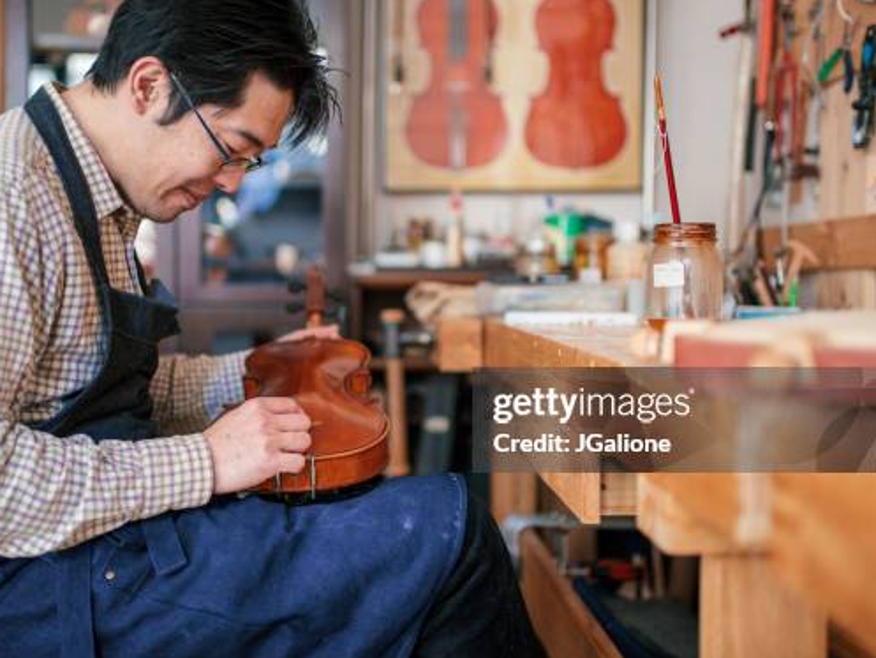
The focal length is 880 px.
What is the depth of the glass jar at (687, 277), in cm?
121.5
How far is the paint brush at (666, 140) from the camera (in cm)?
118.8
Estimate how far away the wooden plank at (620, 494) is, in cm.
100.4
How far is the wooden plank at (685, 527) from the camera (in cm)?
71.3
